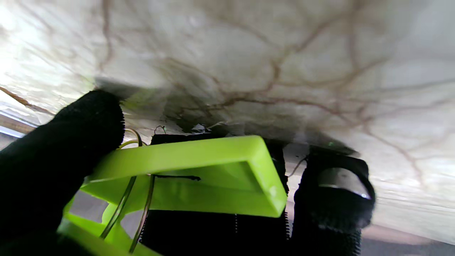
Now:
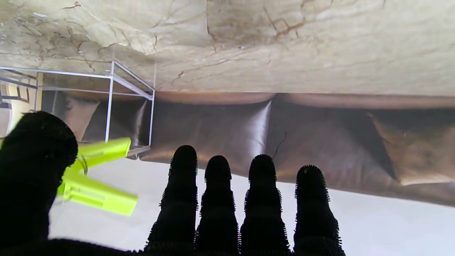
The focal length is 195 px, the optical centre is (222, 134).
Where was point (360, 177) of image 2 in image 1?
out of view
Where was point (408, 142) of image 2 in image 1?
out of view
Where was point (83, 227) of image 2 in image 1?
out of view
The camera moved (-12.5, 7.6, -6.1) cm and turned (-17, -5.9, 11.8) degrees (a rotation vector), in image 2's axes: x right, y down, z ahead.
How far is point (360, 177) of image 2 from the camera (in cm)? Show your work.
Same point in image 1: out of view, so can't triangulate
Depth ≈ 40.5 cm
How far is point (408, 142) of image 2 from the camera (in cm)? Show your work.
Same point in image 1: out of view, so can't triangulate
Depth ≈ 39.0 cm
